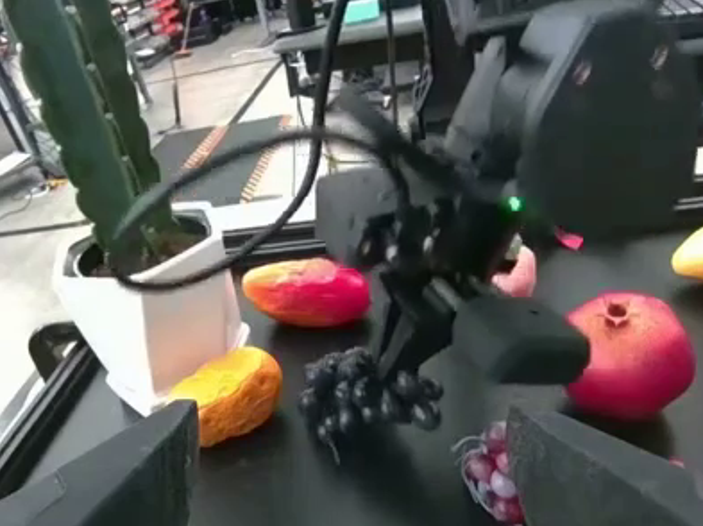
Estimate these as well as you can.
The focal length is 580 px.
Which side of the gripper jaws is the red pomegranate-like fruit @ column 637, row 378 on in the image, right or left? Right.
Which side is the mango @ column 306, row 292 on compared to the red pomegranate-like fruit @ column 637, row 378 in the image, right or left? Left.
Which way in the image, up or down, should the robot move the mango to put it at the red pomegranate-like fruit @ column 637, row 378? Down.
